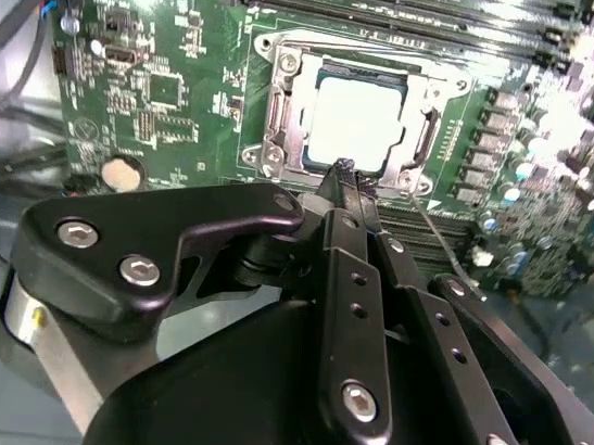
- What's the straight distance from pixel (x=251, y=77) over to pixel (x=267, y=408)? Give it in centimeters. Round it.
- Straight line: 17 centimeters.
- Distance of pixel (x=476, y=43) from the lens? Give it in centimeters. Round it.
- The depth is 19 centimeters.
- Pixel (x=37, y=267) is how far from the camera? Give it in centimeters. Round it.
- It's 7 centimeters away.
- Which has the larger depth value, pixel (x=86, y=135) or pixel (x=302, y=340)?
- Pixel (x=86, y=135) sits farther back.
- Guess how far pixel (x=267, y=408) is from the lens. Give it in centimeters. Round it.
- 6 centimeters.
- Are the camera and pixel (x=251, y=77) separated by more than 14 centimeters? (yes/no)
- yes
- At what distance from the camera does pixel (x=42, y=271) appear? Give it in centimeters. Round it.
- Somewhere near 7 centimeters.
